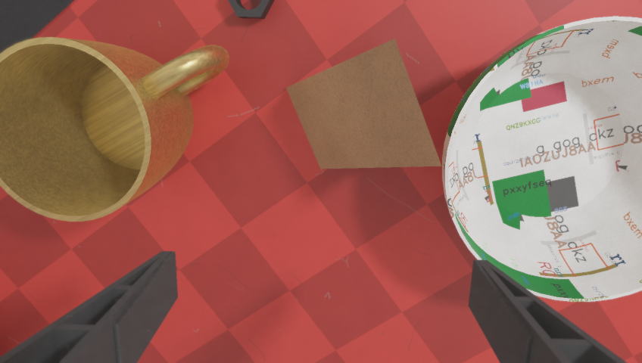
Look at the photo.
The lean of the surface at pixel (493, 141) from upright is 90 degrees.
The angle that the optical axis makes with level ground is 75 degrees.
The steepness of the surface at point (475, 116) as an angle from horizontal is 49 degrees.
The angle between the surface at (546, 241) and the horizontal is 55 degrees.
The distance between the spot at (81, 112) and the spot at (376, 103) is 16.2 cm.
